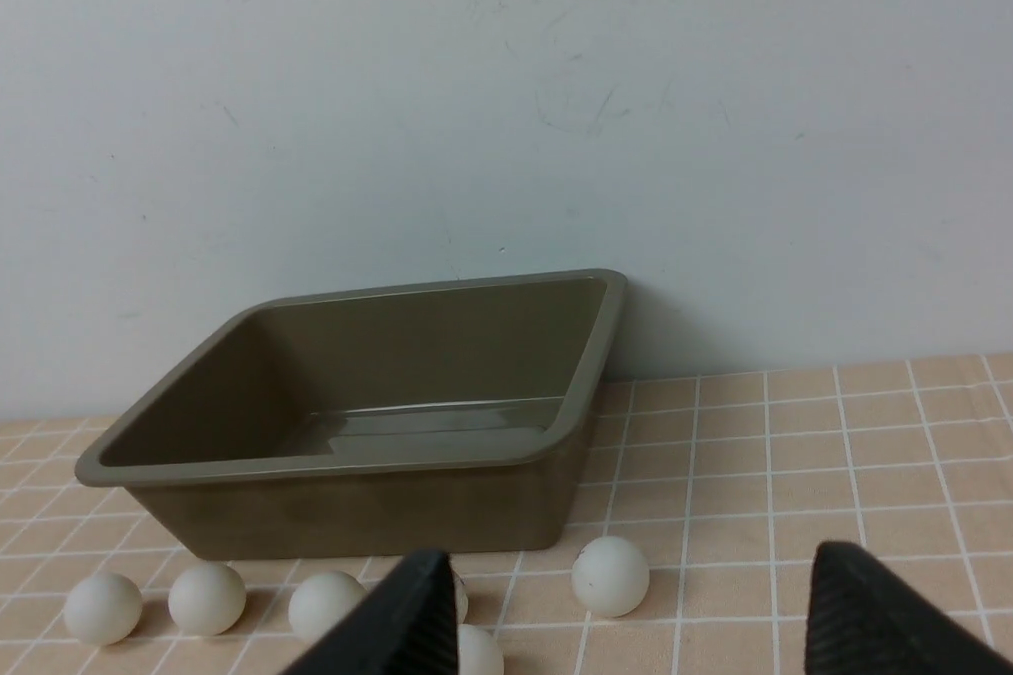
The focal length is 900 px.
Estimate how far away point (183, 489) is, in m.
0.52
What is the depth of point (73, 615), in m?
0.51
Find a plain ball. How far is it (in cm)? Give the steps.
Position in the image: (106, 603)
Edge pixels: (90, 644), (114, 573)
Size in the image = sqrt((114 - 90)^2 + (644 - 573)^2) = 75 px
True size: about 4.0 cm
Distance = focal length * true size / size in the image = 900 * 4.0 / 75 = 48.0 cm
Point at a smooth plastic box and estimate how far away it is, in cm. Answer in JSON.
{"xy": [368, 423], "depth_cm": 68.8}
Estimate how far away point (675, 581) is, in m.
0.48
